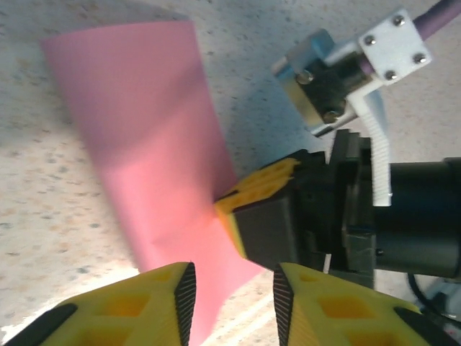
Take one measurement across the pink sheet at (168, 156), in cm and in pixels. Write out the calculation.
True size ~ 19.4 cm
Opposite edges: (113, 26), (227, 297)
Apparent size = sqrt((227 - 113)**2 + (297 - 26)**2) = 294 px
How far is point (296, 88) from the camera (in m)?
0.116
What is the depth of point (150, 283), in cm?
7.2
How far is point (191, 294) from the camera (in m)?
0.086
